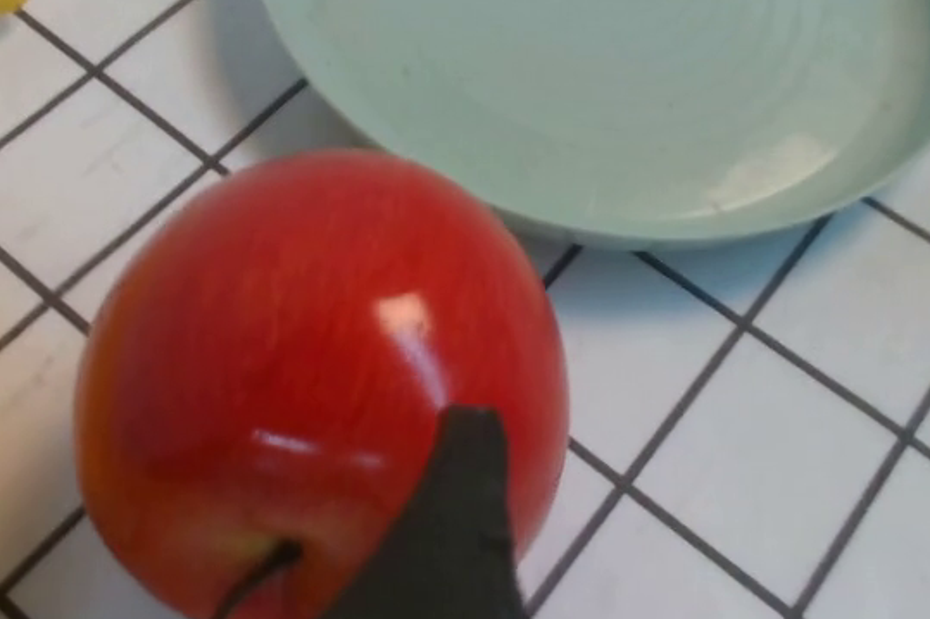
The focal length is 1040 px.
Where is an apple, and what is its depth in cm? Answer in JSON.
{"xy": [280, 350], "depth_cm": 13.5}
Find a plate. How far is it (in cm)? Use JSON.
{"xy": [647, 40], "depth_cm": 25.2}
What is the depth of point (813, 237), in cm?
23.3
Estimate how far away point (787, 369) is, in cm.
21.6
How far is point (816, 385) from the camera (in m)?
0.21
